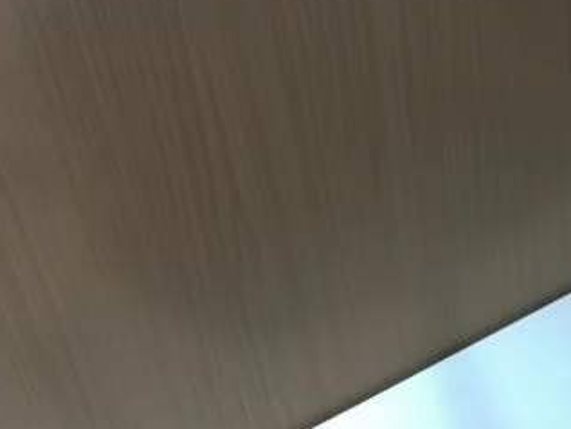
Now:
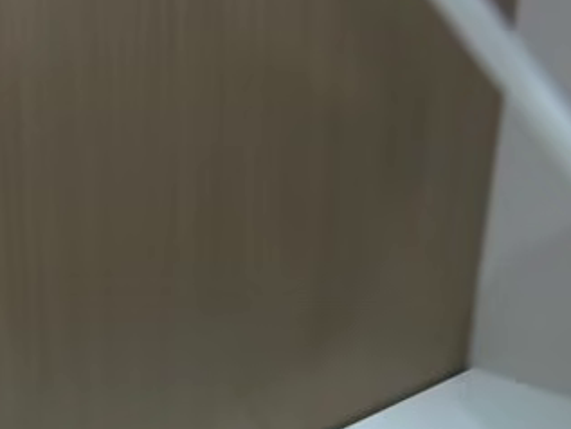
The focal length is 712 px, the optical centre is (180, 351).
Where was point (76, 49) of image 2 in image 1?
out of view
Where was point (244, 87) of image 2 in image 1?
out of view
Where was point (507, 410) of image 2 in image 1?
out of view
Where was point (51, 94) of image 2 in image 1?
out of view
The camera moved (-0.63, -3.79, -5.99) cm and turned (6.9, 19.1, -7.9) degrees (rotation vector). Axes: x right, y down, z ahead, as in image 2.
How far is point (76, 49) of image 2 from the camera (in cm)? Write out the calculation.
In image 1: out of view, so can't triangulate
Depth by eye ≈ 41.1 cm
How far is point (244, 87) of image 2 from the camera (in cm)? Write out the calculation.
In image 1: out of view, so can't triangulate
Depth by eye ≈ 50.1 cm
